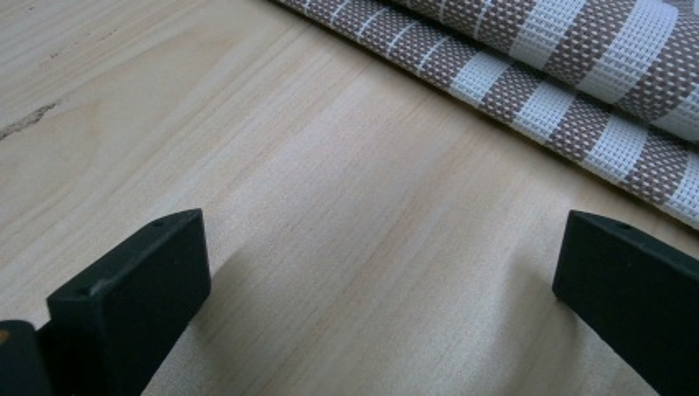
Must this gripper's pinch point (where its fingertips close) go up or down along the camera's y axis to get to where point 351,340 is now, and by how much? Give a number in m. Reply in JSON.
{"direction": "down", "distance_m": 0.029}

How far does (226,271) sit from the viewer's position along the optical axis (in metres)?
0.100

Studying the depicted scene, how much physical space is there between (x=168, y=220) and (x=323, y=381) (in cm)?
5.3

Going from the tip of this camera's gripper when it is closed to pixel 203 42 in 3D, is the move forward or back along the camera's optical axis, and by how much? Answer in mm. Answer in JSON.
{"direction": "forward", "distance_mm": 27}

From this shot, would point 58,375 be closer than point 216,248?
Yes

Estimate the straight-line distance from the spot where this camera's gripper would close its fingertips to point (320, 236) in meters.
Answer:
0.020

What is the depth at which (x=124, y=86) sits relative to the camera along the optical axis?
13.1cm

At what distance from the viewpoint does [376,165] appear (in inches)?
4.54

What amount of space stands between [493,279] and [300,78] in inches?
3.72

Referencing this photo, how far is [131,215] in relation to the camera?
108mm

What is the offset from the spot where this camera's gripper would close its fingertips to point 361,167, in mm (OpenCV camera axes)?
(-6, -17, 2)

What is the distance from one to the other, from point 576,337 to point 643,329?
34 millimetres

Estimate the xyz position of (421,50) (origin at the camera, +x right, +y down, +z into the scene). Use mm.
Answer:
(25, -51, 123)

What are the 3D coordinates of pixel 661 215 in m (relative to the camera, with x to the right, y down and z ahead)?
(0.094, 0.005, 0.107)

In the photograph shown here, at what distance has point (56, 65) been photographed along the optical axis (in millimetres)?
136

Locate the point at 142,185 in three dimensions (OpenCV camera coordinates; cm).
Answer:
(-6.5, -0.4, 11.2)

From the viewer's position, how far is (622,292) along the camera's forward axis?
6.6cm

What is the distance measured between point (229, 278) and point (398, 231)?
0.050m

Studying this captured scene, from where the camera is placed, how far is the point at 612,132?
0.348 ft

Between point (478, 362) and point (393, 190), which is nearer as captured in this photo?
point (478, 362)

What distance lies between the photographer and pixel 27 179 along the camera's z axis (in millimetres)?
113

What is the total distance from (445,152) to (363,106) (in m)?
0.033

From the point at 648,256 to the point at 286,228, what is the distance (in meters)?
0.083

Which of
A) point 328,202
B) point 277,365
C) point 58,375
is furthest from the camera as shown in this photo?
point 328,202

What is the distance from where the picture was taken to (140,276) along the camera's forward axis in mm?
60

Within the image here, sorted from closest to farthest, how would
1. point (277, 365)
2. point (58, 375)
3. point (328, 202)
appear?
point (58, 375) < point (277, 365) < point (328, 202)
